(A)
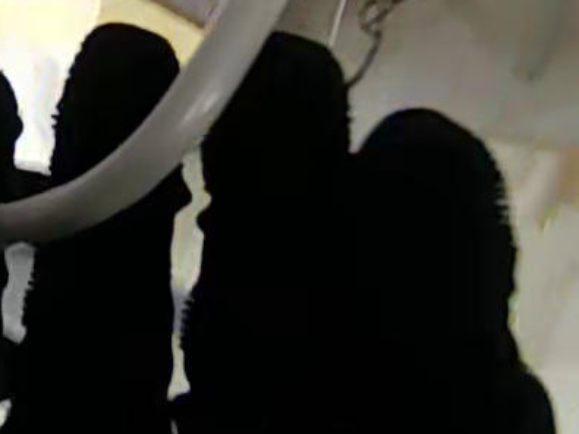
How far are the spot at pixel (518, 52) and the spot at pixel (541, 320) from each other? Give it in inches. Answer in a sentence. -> It comes to 9.0in.
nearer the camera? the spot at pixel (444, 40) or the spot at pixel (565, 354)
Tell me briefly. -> Looks like the spot at pixel (565, 354).
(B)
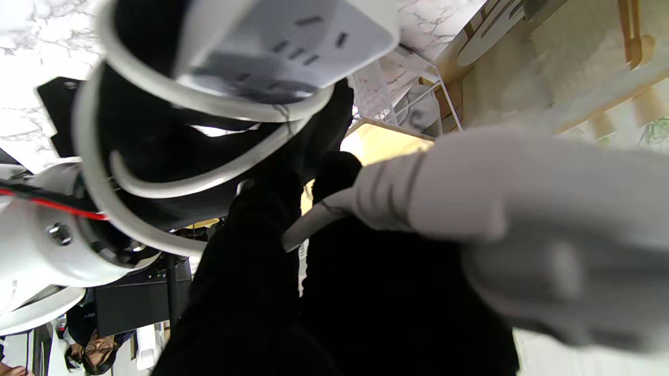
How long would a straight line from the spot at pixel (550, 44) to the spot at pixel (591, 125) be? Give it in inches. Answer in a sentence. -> It's about 7.9in.
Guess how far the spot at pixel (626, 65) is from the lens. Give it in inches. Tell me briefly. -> About 17.1in from the camera.
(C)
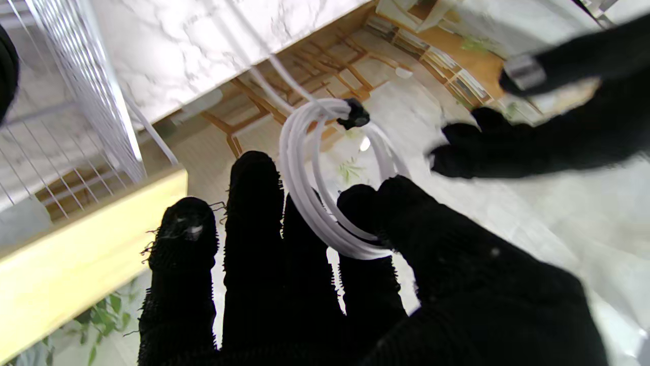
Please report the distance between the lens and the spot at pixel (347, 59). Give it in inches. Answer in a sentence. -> The spot at pixel (347, 59) sits about 34.0in away.
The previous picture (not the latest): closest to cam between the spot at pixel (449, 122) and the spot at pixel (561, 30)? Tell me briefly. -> The spot at pixel (561, 30), it seems.
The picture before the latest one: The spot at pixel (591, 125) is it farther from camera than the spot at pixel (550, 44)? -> No
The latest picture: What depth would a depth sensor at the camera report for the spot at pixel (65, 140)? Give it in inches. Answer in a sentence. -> It's about 13.6in away.
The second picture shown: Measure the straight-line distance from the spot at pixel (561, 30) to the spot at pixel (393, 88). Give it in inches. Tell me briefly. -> 13.4in or so.
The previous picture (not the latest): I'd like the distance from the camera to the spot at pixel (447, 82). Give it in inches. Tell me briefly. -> About 33.2in from the camera.
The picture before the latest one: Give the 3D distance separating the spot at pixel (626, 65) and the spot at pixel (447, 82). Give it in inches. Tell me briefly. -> approx 17.5in
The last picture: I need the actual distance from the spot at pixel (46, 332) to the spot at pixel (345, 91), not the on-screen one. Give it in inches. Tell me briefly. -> Looks like 30.0in.
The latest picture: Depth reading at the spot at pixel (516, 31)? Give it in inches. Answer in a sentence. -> Its depth is about 38.1in.
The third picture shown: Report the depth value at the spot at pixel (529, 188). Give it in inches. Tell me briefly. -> Approximately 28.9in.
